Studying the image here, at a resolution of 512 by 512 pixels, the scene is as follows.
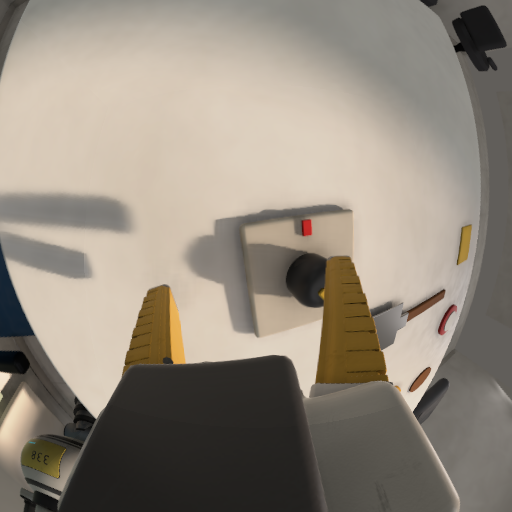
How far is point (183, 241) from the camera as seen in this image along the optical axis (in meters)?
0.196

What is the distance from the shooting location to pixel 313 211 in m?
0.222

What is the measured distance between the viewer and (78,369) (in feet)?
0.645

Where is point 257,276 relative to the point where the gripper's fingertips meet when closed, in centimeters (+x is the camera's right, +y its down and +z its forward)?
(0.7, -0.4, 4.5)

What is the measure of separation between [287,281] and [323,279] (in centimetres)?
3.9

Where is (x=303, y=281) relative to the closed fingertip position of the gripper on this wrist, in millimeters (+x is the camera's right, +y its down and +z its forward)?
(48, -1, 26)

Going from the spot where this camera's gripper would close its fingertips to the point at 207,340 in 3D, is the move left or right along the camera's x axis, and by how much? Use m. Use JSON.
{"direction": "left", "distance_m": 0.050}

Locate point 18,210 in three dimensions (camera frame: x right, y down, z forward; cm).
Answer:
(-25.9, -5.0, 13.2)

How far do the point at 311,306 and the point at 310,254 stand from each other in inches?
2.04

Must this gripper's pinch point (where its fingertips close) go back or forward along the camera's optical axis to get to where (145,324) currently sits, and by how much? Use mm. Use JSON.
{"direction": "back", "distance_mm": 62}

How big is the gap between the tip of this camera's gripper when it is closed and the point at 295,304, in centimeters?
8.7

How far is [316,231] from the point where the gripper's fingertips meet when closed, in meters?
0.096

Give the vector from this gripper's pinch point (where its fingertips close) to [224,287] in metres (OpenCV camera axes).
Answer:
(-0.027, 0.008, 0.052)

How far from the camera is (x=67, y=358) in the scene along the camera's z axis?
0.619 ft

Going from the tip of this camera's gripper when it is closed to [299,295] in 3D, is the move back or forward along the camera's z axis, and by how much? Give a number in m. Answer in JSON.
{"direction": "forward", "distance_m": 0.032}

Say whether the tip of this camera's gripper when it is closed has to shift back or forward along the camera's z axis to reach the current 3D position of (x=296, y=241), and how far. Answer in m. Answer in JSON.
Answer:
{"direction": "forward", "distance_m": 0.046}

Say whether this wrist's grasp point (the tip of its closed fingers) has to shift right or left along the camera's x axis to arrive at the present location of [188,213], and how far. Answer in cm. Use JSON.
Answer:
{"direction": "left", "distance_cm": 5.6}

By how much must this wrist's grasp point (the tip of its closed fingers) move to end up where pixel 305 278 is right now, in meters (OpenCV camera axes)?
(0.050, -0.004, 0.025)

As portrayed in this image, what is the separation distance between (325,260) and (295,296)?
0.045 meters

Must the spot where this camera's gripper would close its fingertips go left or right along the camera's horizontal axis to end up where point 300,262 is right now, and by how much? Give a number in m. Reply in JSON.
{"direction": "right", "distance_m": 0.048}
